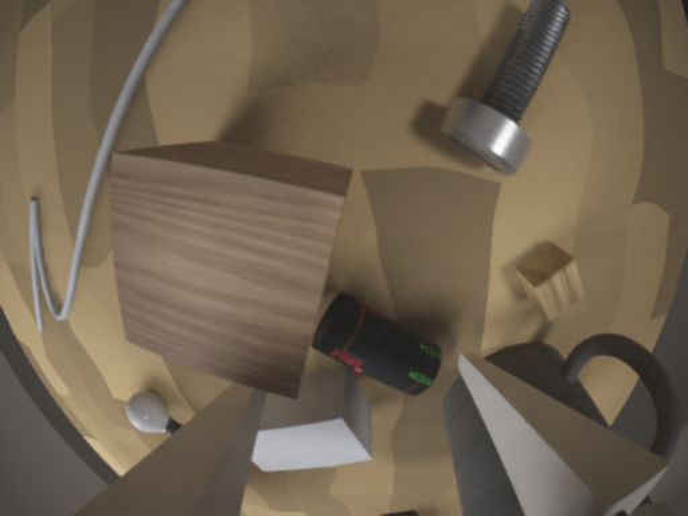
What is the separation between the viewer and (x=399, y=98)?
98 mm

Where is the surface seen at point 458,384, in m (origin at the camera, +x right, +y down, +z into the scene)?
(0.060, 0.066, 0.141)

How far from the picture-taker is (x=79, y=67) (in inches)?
3.60

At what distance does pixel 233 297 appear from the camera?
6.6 cm

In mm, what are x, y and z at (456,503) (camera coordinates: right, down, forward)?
(110, 240, 214)

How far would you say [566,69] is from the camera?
0.085 meters

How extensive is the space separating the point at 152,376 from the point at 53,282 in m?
0.101

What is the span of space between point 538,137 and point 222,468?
0.156 m

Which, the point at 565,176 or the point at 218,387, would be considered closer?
the point at 565,176

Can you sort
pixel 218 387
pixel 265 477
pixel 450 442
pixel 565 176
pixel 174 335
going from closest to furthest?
1. pixel 174 335
2. pixel 565 176
3. pixel 450 442
4. pixel 218 387
5. pixel 265 477

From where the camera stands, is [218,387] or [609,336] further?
[218,387]

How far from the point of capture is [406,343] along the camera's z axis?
0.376 feet

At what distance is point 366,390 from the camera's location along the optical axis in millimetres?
151

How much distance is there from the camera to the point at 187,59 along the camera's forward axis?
9.4cm

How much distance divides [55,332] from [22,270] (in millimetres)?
58

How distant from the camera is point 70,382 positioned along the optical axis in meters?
0.188

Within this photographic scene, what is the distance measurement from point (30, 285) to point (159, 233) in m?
0.226
